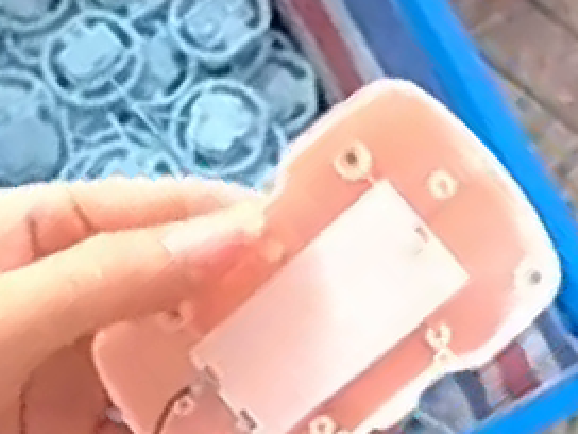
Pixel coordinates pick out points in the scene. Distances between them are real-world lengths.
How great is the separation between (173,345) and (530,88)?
1406mm

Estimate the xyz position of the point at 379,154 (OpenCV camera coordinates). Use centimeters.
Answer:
(1.8, -1.2, 26.9)

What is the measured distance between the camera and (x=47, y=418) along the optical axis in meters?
0.292

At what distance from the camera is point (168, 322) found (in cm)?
27.8

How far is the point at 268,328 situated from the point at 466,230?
4.3cm

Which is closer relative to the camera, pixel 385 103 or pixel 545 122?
pixel 385 103

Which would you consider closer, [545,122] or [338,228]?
[338,228]

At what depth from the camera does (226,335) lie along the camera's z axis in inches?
10.67

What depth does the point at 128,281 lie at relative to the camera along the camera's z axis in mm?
258

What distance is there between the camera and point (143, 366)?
0.279 metres

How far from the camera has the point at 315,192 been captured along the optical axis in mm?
270

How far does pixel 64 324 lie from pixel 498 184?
0.289 ft

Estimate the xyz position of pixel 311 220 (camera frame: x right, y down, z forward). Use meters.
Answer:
(0.004, 0.001, 0.272)

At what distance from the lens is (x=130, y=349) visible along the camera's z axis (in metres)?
0.277

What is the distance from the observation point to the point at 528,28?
1613mm

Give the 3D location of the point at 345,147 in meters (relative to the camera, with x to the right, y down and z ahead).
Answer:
(0.011, -0.013, 0.267)

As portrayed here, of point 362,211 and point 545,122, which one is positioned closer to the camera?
point 362,211

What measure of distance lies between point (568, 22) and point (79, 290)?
1.416 meters

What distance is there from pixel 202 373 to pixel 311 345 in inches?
0.90

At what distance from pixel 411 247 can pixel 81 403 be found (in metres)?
0.083

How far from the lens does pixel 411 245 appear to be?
10.44 inches
